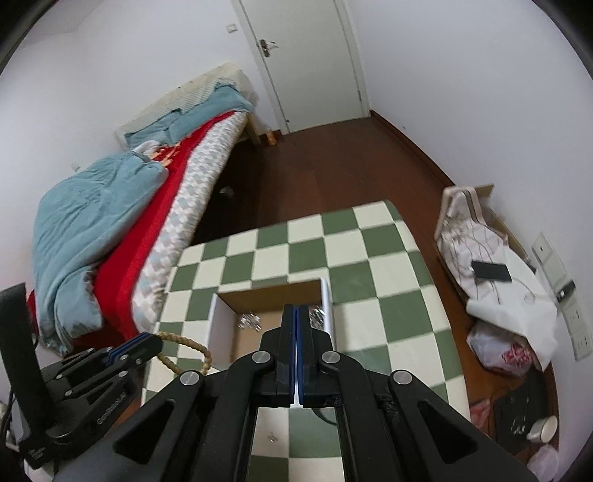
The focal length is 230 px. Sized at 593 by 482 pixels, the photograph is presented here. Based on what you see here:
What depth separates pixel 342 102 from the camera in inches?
74.73

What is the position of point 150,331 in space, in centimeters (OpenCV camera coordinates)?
(-35.3, 21.4, 44.4)

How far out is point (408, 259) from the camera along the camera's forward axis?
0.368 meters

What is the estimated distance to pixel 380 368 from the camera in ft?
0.868

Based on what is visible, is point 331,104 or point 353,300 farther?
point 331,104

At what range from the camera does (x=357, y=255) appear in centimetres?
40.5

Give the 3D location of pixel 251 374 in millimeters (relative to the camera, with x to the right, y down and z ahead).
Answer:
(-15, 44, 67)

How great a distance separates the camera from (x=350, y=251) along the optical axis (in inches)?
16.40

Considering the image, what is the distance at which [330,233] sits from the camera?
46.2cm

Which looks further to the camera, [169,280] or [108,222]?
[108,222]

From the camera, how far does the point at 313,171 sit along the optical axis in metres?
1.492

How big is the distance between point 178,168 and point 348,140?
4.376 ft

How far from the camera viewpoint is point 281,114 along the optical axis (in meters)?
1.976

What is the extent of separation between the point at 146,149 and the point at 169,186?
3.873ft

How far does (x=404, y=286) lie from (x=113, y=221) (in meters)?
0.872

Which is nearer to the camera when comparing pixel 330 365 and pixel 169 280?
pixel 330 365

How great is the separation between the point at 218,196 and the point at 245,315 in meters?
1.412

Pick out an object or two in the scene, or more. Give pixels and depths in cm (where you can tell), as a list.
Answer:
- bracelet [184, 349]
- box [328, 308]: 28.0 cm
- cup [543, 427]
